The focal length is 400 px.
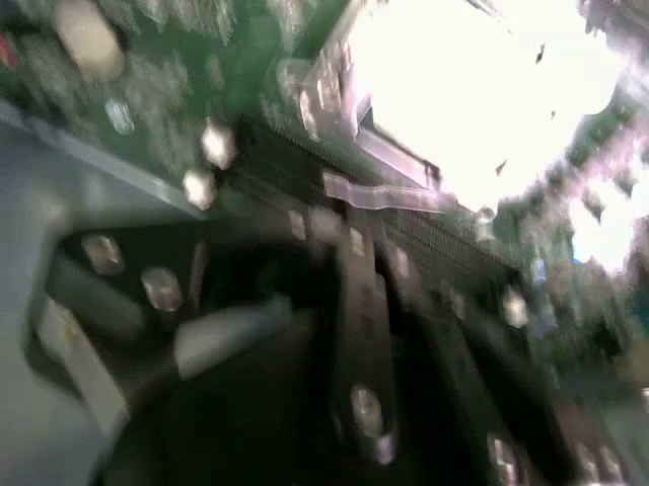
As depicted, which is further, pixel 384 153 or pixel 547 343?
pixel 547 343

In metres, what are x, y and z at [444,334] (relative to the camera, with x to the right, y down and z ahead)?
(0.028, 0.021, 0.092)

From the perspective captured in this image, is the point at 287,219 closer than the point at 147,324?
No

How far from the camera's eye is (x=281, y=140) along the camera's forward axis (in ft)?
0.622

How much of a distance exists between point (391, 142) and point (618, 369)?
16.5 centimetres

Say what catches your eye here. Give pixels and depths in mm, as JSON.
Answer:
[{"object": "green circuit board", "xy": [173, 71], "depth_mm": 175}]

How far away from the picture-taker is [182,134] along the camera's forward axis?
19.2 cm

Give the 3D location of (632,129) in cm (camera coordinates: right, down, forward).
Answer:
(13.6, -4.9, 17.5)

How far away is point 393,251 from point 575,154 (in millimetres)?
116

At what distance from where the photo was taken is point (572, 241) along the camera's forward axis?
211 millimetres

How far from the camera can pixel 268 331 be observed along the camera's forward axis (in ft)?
0.261

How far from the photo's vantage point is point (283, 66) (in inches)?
6.74

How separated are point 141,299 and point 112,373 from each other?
0.012 meters

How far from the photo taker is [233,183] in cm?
20.4

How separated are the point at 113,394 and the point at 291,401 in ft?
0.093

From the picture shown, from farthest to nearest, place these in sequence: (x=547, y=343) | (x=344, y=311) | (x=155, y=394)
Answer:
(x=547, y=343), (x=344, y=311), (x=155, y=394)

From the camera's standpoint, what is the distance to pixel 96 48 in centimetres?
17.2

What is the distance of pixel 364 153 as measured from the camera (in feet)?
0.621
